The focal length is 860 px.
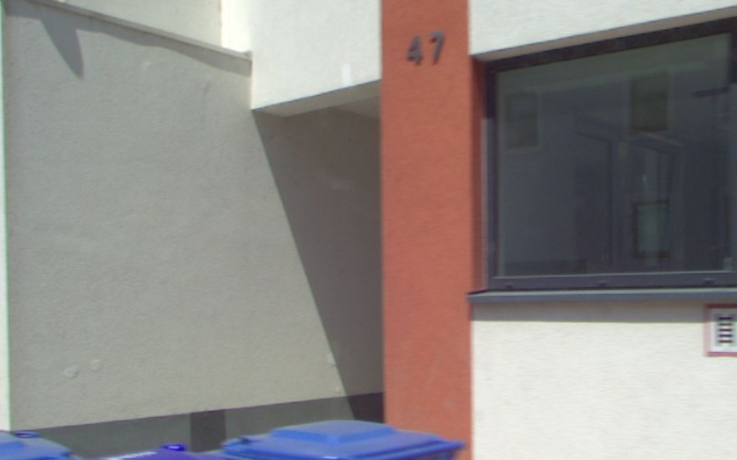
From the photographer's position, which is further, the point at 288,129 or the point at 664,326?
the point at 288,129

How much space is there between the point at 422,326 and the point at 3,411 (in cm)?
465

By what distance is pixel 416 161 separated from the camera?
17.6 feet

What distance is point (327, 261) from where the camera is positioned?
11039mm

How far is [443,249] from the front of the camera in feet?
17.2

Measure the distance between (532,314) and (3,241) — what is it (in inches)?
209

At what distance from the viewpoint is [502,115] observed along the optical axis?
5.37 meters

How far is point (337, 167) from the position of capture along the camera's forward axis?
11.3 m

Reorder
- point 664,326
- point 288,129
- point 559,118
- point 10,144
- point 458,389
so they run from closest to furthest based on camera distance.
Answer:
point 664,326
point 458,389
point 559,118
point 10,144
point 288,129

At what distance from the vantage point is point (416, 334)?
17.4 feet

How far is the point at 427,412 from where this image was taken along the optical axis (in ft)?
17.2

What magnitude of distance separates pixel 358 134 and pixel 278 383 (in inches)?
133

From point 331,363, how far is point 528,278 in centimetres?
626

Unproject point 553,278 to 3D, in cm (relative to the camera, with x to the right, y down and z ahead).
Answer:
(135, 34, 615)

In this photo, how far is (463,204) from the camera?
16.9ft

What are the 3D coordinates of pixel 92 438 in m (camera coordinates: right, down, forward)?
(-2.68, 1.96, 8.45)

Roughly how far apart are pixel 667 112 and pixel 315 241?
533 centimetres

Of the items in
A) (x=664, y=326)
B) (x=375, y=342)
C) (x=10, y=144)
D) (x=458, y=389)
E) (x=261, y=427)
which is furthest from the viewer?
(x=375, y=342)

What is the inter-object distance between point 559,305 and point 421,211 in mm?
1058

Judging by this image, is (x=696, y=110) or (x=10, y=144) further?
(x=10, y=144)

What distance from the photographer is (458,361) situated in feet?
16.8

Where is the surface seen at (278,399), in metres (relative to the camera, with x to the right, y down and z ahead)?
(-1.07, 1.96, 10.27)

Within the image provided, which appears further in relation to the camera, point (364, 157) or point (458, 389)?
point (364, 157)
